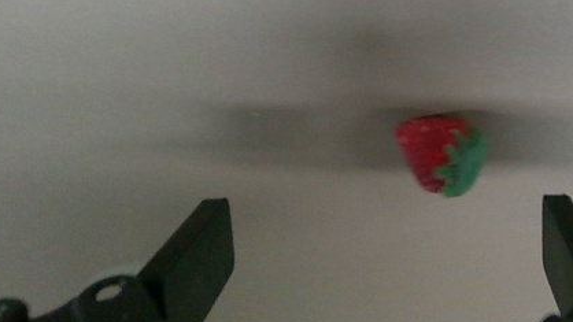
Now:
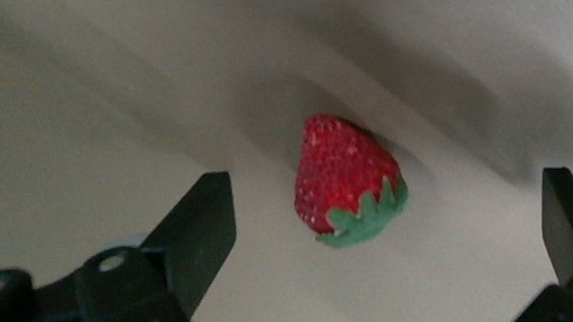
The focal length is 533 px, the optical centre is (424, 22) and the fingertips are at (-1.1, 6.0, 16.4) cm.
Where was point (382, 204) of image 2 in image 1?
[463, 146]
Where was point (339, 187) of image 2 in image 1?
[431, 154]
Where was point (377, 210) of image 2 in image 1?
[461, 151]
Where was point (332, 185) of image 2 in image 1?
[427, 155]
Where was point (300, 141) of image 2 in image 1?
[402, 148]
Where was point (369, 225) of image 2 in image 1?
[468, 165]
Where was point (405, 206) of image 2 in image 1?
[483, 140]
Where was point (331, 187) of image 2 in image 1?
[426, 156]
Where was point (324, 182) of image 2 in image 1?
[422, 157]
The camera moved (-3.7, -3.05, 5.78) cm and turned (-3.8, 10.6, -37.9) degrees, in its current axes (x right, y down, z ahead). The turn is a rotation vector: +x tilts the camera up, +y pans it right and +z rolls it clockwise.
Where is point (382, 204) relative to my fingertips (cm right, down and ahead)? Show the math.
In image 1: (463, 146)
Lens distortion: small
Without the rotation = (463, 146) rotated by (3.8, -10.6, 37.9) degrees = (298, 80)
Shift in y = 80 − 204 = -124 px
Pixels from centre = 80 − 22 = 58 px
Depth = (focal length × move down − pixels from centre × move ahead) ÷ shift = (533 × (-3.05) − 58 × 5.78) ÷ (-124) = (-1625.65 − 335.24) ÷ (-124) = -1960.89 ÷ (-124) = 15.8 cm
Right of the camera = (x − centre x) × depth ÷ focal length = (382 − 424) × 15.8 ÷ 533 = -1.2 cm
Down from the camera = (y − centre y) × depth ÷ focal length = (204 − 22) × 15.8 ÷ 533 = 5.4 cm
Offset = (right, down, depth) − fingertips = (-1.2, 5.4, 15.8) − (-1.1, 6.0, 16.4) = (-0.1, -0.6, -0.6) cm
Between the fingers? yes
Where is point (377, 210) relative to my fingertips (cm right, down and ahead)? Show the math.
In image 1: (461, 151)
Lens distortion: small
Without the rotation = (461, 151) rotated by (3.8, -10.6, 37.9) degrees = (293, 82)
Shift in y = 82 − 210 = -128 px
Pixels from centre = 82 − 22 = 60 px
Depth = (focal length × move down − pixels from centre × move ahead) ÷ shift = (533 × (-3.05) − 60 × 5.78) ÷ (-128) = (-1625.65 − 346.8) ÷ (-128) = -1972.45 ÷ (-128) = 15.4 cm
Right of the camera = (x − centre x) × depth ÷ focal length = (377 − 424) × 15.4 ÷ 533 = -1.4 cm
Down from the camera = (y − centre y) × depth ÷ focal length = (210 − 22) × 15.4 ÷ 533 = 5.4 cm
Offset = (right, down, depth) − fingertips = (-1.4, 5.4, 15.4) − (-1.1, 6.0, 16.4) = (-0.3, -0.6, -1.0) cm
Between the fingers? yes
